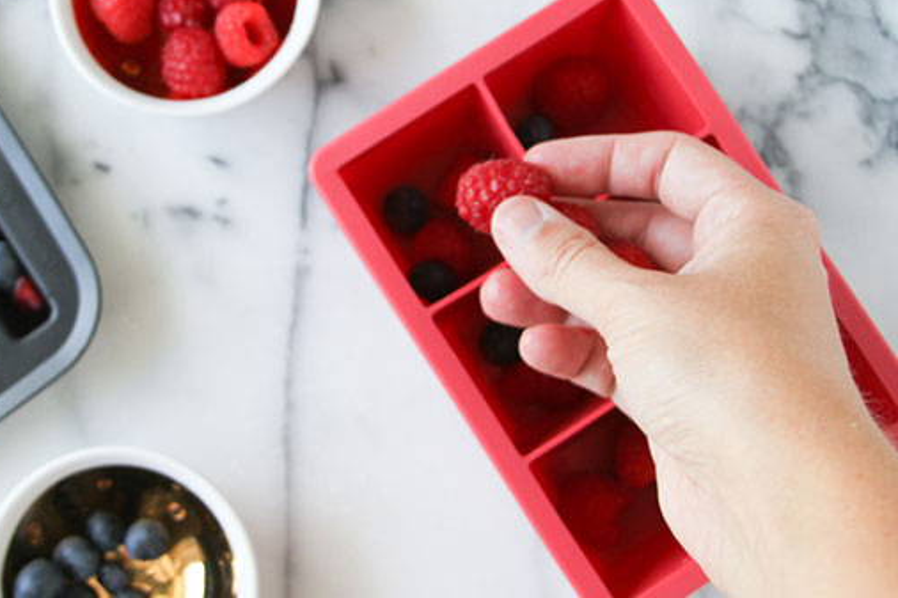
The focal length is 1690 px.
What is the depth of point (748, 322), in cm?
42.1
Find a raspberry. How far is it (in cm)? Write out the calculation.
Location: (496, 188)
Edges: (455, 206), (542, 171)
Apparent size = sqrt((542 - 455)**2 + (206 - 171)**2) = 94 px
Actual size ~ 2.6 cm
Depth = focal length * actual size / apparent size = 1690 * 2.6 / 94 = 46.7 cm
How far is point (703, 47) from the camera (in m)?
0.540
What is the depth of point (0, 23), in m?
0.548
